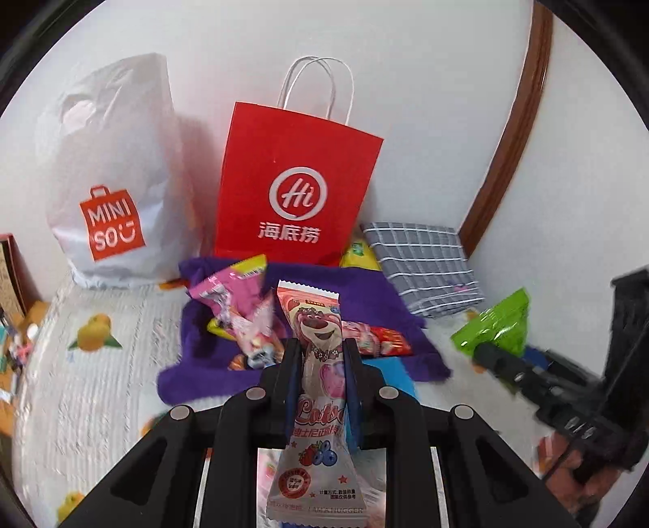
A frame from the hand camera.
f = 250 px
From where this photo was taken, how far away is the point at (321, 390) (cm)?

approximately 9.4 cm

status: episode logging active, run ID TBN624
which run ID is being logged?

The run ID is TBN624.

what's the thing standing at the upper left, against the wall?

It's a white plastic bag with an orange-red MINISO logo.

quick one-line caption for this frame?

A black gripper holds a long printed snack packet above a cloth-covered surface with more packets, a purple cloth and two shopping bags.

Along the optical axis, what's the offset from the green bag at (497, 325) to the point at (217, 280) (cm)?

approximately 13.7 cm

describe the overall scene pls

A gripper has a long, narrow packet between its jaws, with a purple cloth and several colourful packets behind it. A white plastic bag and a red paper bag stand against a pale wall, next to a folded checked cloth. Part of another black device and some fingers show at the right edge.

